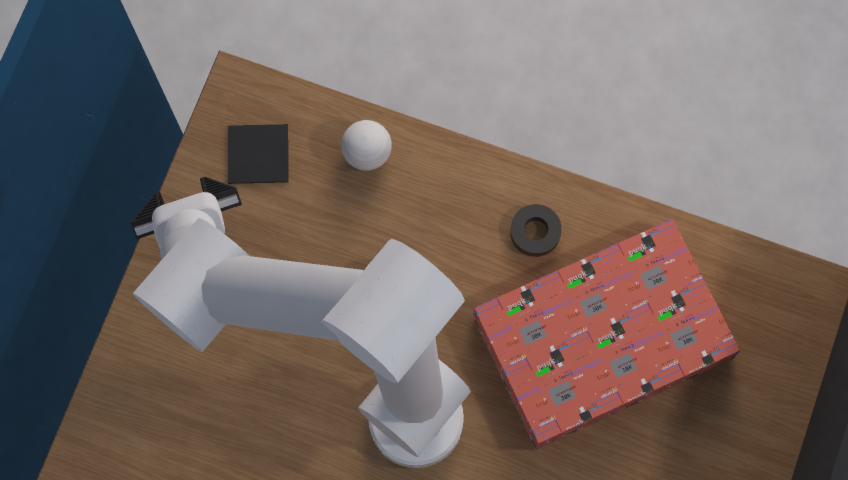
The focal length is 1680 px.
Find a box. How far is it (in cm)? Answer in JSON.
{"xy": [604, 333], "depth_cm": 212.7}
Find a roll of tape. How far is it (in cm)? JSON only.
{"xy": [539, 216], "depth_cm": 220.8}
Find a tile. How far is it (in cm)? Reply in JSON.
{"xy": [258, 154], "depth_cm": 224.8}
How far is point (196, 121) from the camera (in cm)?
226.6
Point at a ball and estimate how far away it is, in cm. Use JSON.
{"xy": [366, 145], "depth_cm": 218.7}
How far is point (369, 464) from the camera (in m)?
2.146
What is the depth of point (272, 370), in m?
2.178
